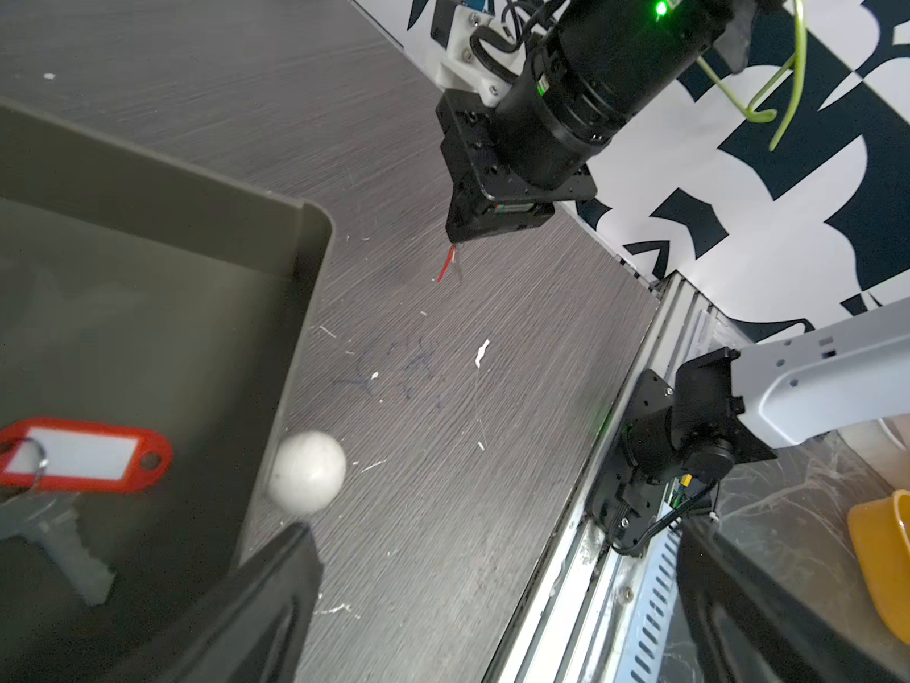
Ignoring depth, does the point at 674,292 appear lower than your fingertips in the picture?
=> No.
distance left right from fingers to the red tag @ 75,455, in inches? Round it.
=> About 6in to the left, I think.
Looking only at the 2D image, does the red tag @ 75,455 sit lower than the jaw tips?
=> No.
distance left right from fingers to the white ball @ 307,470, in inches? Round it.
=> About 3in to the left, I think.
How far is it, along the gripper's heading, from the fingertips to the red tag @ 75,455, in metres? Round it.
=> Around 0.04m to go.
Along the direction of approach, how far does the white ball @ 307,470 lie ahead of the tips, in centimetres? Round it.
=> Roughly 4cm.
